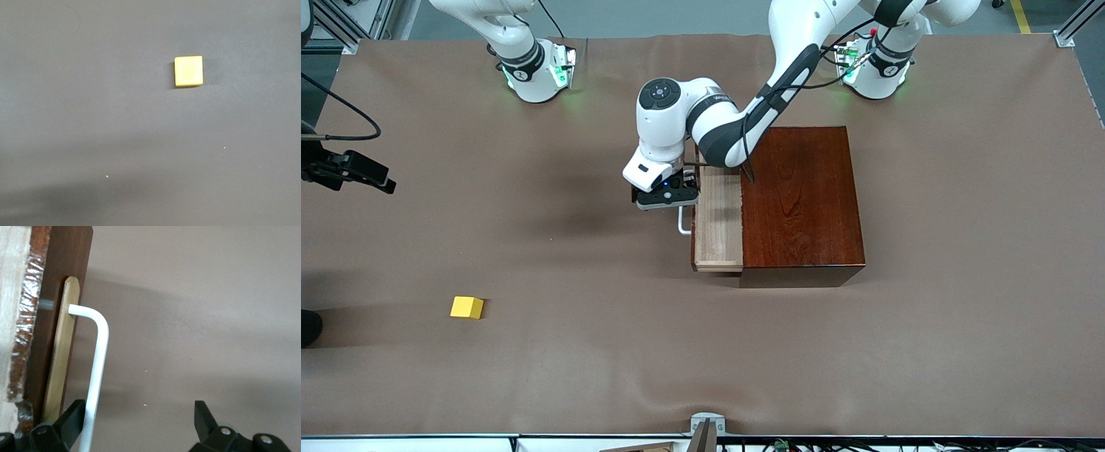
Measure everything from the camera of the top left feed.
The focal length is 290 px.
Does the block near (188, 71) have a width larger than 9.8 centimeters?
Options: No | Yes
No
